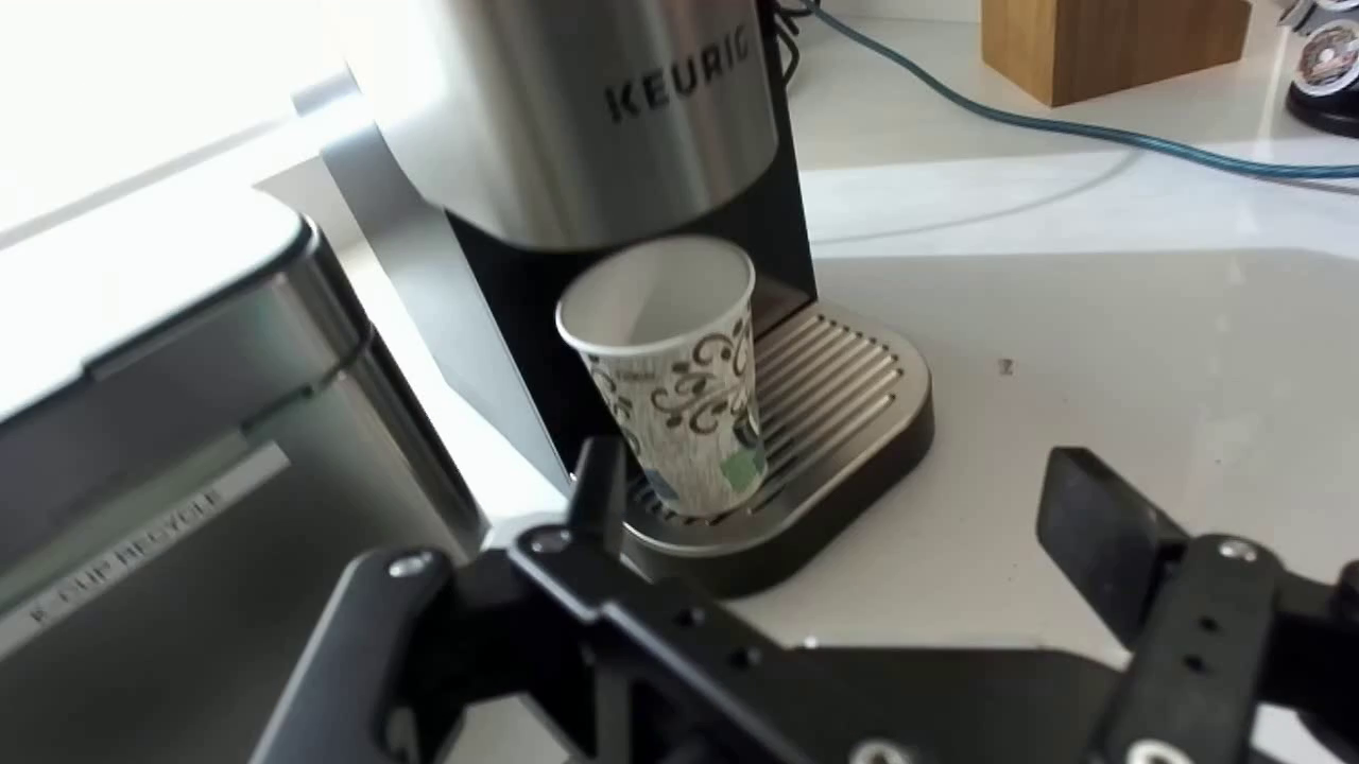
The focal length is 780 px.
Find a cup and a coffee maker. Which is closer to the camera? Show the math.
Cup: at (653, 309), depth ≈ 36.3 cm
Coffee maker: at (578, 134), depth ≈ 25.3 cm
Comparison: 25.3 < 36.3
Closer: coffee maker
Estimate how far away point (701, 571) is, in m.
0.377
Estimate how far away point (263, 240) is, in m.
0.307
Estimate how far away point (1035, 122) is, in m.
0.711
